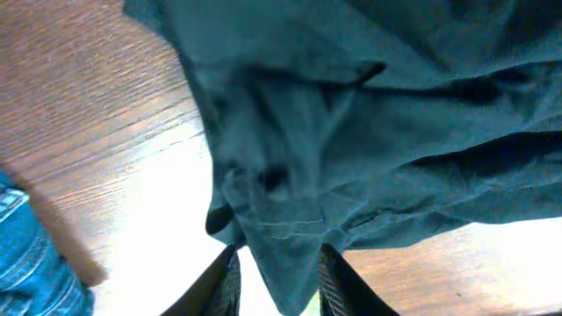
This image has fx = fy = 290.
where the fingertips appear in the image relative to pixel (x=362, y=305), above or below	above
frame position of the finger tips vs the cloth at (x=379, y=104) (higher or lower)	lower
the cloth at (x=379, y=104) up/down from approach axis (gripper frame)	up 3.7 cm
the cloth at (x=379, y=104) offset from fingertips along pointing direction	6.0 cm
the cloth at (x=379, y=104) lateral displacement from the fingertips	right 4.6 cm
